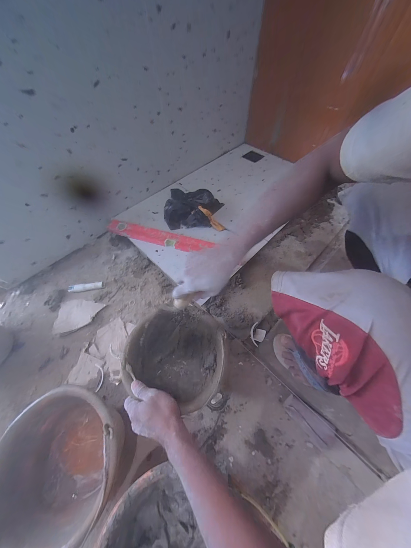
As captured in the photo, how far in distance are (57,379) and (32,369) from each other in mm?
96

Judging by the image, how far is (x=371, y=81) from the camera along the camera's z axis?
829 millimetres

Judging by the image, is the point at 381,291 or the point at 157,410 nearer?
the point at 381,291

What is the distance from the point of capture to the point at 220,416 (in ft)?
1.667

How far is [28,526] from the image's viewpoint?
33.4cm

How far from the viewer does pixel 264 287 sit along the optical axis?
2.213 feet

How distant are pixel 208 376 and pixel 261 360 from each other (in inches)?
7.81

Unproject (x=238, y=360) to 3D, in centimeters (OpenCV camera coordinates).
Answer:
(10.5, 27.9, 57.9)

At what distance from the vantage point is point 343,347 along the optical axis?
0.196 metres

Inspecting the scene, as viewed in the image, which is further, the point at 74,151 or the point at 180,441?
the point at 74,151

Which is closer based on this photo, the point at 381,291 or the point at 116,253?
the point at 381,291

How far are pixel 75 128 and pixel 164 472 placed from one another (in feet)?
3.031

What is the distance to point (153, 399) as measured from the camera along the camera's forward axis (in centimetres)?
32.4

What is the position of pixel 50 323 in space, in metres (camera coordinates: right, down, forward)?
(-0.569, 0.183, 0.660)

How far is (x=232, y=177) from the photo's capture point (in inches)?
39.53

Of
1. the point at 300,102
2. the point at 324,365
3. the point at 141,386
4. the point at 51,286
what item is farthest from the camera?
the point at 300,102

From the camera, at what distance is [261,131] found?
3.666 feet

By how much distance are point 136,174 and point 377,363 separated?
0.980 m

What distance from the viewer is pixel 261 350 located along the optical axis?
1.865 feet

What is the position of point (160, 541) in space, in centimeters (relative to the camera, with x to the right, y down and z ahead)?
(-7.9, 46.5, 31.2)

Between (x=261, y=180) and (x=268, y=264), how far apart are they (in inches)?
21.34

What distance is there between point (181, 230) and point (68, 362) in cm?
63.7

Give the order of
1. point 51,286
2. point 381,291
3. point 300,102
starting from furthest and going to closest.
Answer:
1. point 300,102
2. point 51,286
3. point 381,291
